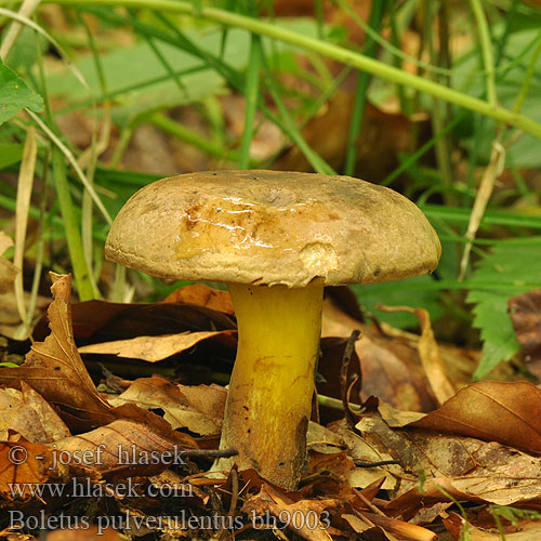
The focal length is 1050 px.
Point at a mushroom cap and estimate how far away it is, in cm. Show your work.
Pixel: (274, 229)
Edges: (111, 226), (436, 236)
Span in pixels = sqrt((436 - 111)^2 + (236 - 226)^2) = 325 px
Physical span: about 7.3 cm
Depth = focal length * physical span / span in pixels = 1050 * 7.3 / 325 = 23.6 cm
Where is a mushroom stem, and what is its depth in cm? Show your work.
Pixel: (273, 379)
Edges: (266, 478), (279, 286)
Span in pixels = sqrt((279 - 266)^2 + (478 - 286)^2) = 192 px
Physical span: about 4.8 cm
Depth = focal length * physical span / span in pixels = 1050 * 4.8 / 192 = 26.2 cm
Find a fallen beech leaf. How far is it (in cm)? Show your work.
Pixel: (140, 320)
Edges: (36, 327), (233, 318)
Span in pixels = sqrt((233 - 36)^2 + (327 - 318)^2) = 197 px
Physical span: about 5.7 cm
Depth = focal length * physical span / span in pixels = 1050 * 5.7 / 197 = 30.4 cm
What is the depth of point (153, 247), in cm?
23.6
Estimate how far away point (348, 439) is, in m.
0.278
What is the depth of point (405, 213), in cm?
24.9
